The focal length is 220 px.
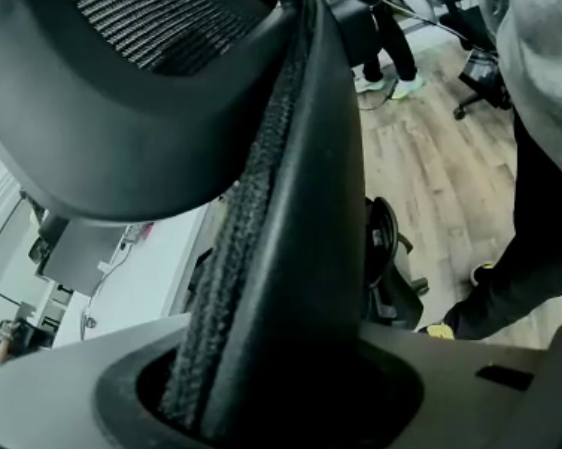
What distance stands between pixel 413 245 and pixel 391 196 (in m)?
0.292

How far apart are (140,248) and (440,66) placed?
2.193m

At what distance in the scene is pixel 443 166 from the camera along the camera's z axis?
1008 mm

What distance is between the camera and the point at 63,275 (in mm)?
673

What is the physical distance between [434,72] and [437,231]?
4.168ft

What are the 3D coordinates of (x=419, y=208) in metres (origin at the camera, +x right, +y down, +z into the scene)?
(0.659, -0.066, 1.001)

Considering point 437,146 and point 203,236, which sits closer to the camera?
point 203,236

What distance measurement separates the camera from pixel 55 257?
659 mm

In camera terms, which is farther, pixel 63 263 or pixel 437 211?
pixel 437 211

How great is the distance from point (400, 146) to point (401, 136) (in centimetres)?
8.8

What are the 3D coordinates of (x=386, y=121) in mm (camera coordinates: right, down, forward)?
(720, -667, 1357)

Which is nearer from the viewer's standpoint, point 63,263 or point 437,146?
point 63,263

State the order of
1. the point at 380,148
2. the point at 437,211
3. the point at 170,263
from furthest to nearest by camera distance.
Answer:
the point at 380,148
the point at 437,211
the point at 170,263

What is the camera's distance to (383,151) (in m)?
1.269

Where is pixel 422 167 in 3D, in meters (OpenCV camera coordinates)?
(0.747, -0.279, 1.076)

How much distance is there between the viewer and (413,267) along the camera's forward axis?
2.995 ft

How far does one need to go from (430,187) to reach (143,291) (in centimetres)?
125.6

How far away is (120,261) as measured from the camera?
781mm

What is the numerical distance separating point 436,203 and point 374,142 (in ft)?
1.909

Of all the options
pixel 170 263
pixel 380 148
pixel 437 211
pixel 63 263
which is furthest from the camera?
pixel 380 148

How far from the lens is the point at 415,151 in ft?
3.747

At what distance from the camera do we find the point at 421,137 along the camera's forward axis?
3.778ft

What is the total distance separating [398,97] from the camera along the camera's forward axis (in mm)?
1384
